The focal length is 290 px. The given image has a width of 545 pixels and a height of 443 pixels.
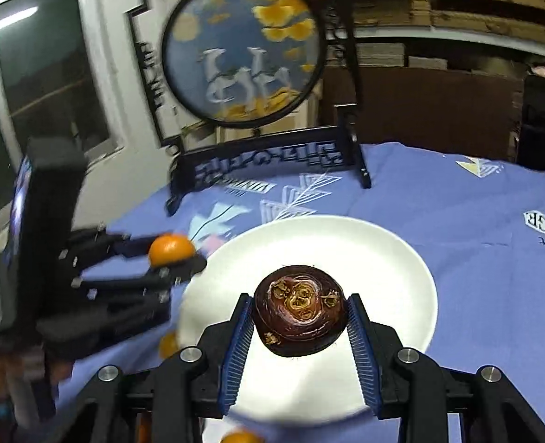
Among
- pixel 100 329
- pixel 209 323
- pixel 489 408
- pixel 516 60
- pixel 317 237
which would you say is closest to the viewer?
pixel 489 408

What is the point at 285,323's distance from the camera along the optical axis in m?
0.108

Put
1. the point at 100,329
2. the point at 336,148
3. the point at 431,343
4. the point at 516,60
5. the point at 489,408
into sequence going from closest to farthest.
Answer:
the point at 489,408
the point at 100,329
the point at 431,343
the point at 336,148
the point at 516,60

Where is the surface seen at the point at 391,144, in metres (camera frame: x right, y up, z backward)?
(0.269, 0.178, -0.599)

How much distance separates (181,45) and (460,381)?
1.876 ft

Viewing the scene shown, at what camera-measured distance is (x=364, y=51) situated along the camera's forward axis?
102.6 centimetres

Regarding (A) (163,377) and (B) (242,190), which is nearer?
(A) (163,377)

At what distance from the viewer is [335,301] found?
111mm

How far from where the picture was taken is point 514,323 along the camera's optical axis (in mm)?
193

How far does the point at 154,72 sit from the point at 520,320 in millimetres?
671

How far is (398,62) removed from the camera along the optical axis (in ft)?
3.162

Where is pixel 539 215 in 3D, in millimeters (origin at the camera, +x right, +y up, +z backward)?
(388, 12, -282)

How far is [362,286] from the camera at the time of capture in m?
0.290

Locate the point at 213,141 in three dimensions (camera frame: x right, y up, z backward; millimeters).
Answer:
(-360, 474, -1640)

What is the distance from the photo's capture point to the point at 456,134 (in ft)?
2.973

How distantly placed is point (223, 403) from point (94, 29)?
1595mm

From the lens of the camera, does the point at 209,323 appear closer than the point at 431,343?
No

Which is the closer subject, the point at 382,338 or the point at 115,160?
the point at 382,338

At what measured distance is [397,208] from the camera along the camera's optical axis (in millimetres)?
405

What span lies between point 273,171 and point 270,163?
0.018 metres

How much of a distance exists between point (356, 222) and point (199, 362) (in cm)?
29.7

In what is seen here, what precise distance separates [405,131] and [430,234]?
2.840ft

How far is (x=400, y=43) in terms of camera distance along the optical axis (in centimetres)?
91.5
